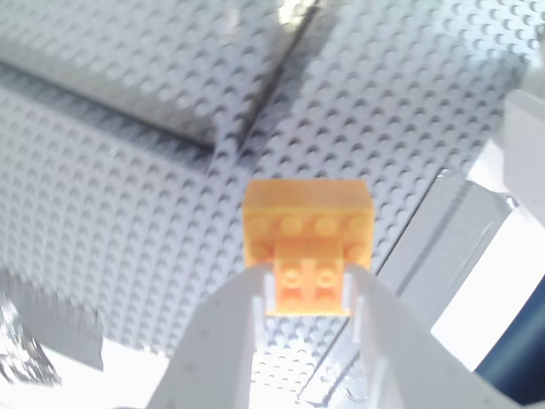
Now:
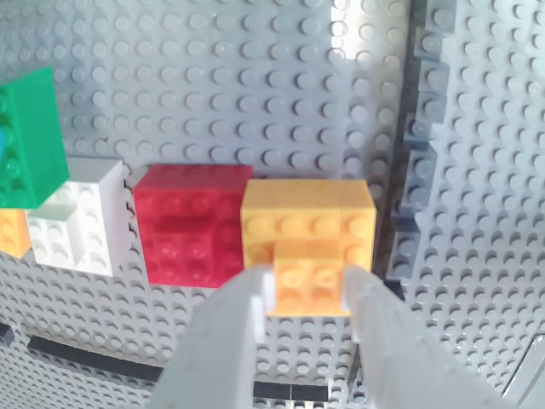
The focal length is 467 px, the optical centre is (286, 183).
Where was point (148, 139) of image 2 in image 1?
out of view
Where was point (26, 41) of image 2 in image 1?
out of view
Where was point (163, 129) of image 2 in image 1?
out of view
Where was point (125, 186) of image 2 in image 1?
out of view
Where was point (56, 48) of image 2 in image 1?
out of view
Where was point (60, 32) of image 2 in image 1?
out of view
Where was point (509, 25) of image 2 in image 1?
out of view
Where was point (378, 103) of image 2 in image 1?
out of view
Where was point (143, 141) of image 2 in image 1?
out of view
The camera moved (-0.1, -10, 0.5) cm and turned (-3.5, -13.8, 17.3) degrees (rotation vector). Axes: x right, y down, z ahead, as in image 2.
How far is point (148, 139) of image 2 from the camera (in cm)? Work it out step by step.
Match in image 1: out of view, so can't triangulate
Depth ≈ 13.6 cm
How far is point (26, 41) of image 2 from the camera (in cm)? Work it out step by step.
Match in image 1: out of view, so can't triangulate
Depth ≈ 12.2 cm
